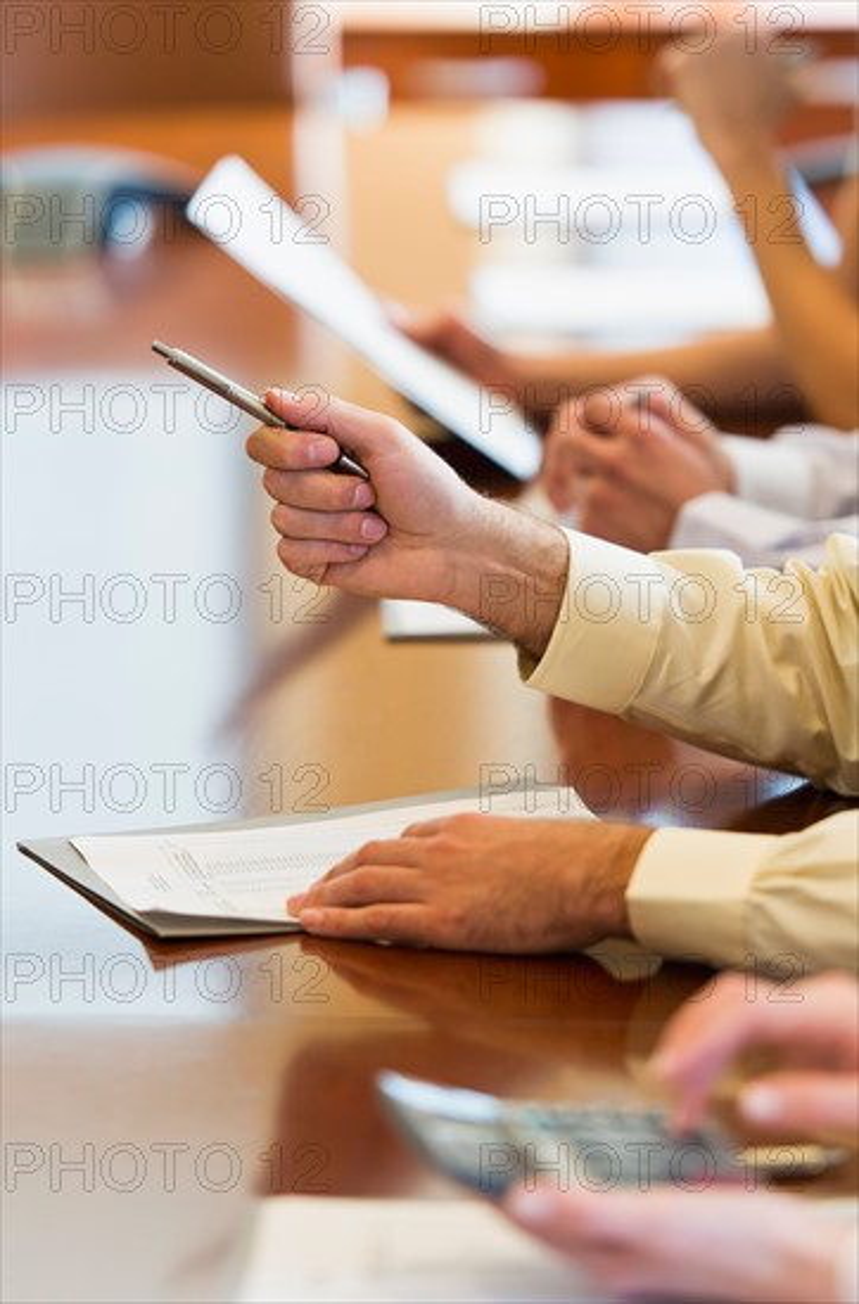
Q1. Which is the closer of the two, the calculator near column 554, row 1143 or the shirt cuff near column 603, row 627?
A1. calculator

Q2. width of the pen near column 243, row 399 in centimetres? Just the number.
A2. 1

